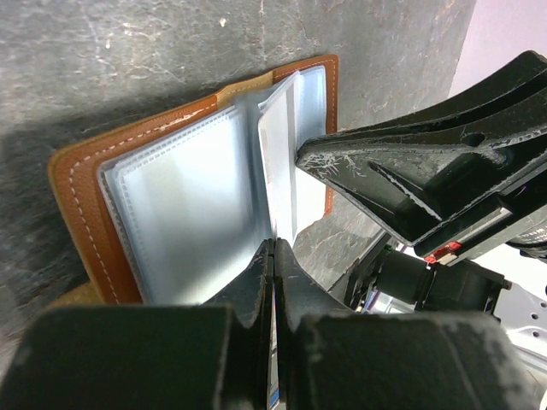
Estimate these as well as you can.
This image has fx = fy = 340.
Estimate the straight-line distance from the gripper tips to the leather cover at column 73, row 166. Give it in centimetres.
8.8
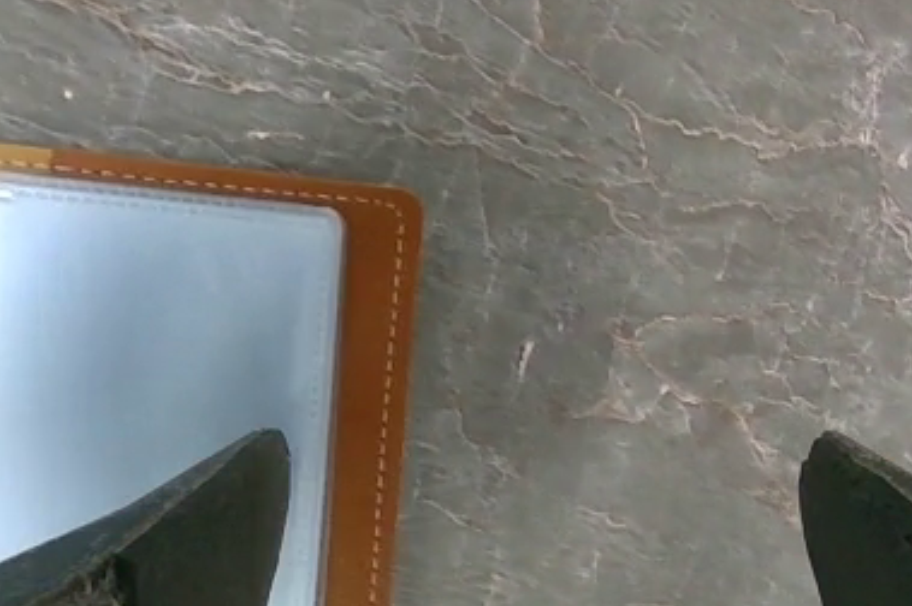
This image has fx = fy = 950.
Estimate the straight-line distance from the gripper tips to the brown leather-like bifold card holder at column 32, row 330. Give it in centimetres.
7.9
